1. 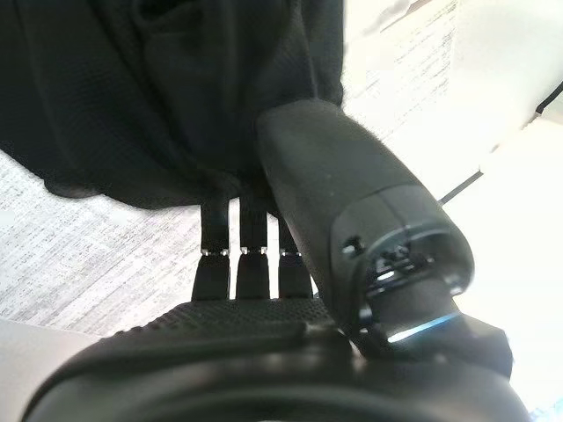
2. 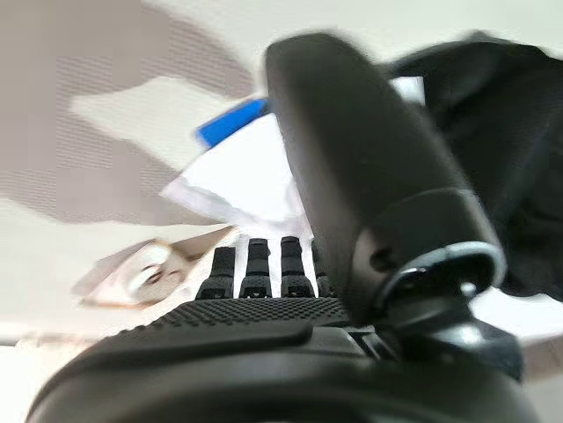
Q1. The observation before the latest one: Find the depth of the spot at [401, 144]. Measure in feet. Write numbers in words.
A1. six feet

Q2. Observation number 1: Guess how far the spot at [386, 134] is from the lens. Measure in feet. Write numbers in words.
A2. five feet

